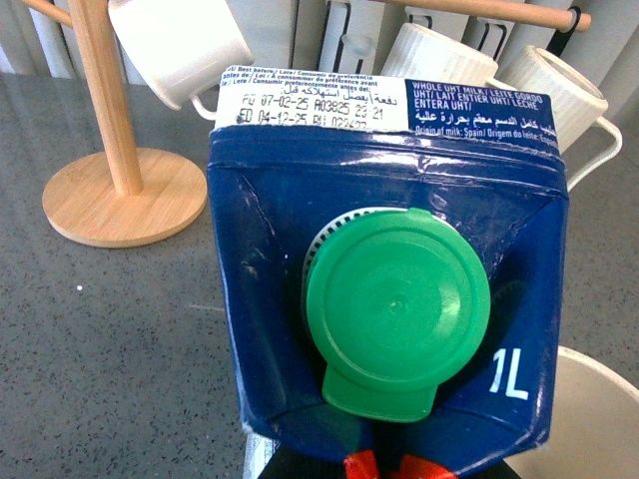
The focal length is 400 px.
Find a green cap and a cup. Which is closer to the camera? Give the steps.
Green cap: at (397, 293), depth ≈ 6.6 cm
Cup: at (181, 44), depth ≈ 24.0 cm
Compare the depths: 6.6 < 24.0
Closer to the camera: green cap
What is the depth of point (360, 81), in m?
0.081
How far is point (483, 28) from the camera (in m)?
0.354
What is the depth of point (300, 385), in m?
0.069
